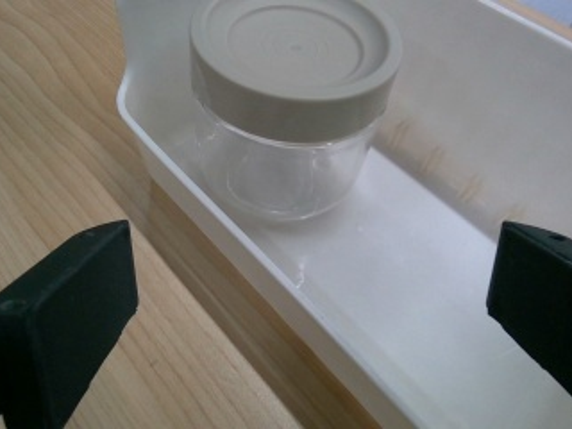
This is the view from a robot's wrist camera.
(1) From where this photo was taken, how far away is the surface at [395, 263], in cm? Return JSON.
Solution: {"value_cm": 19.5}
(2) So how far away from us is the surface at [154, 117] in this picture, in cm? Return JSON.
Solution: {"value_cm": 19.9}
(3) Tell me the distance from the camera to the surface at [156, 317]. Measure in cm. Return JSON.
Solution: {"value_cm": 16.8}
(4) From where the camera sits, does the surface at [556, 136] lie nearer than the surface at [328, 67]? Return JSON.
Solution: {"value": false}
